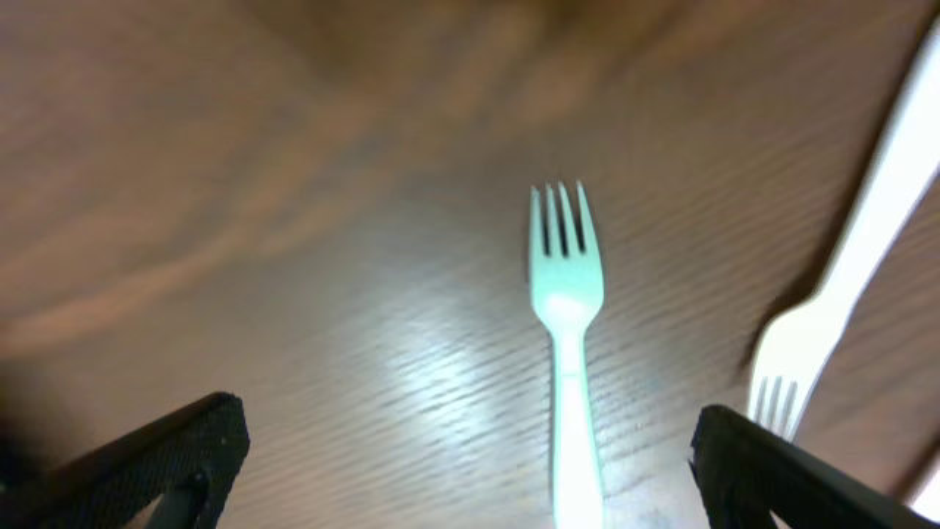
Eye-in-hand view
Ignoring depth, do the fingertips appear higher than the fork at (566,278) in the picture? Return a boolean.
False

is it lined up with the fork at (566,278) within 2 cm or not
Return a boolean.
False

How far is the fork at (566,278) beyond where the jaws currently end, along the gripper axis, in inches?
3.2

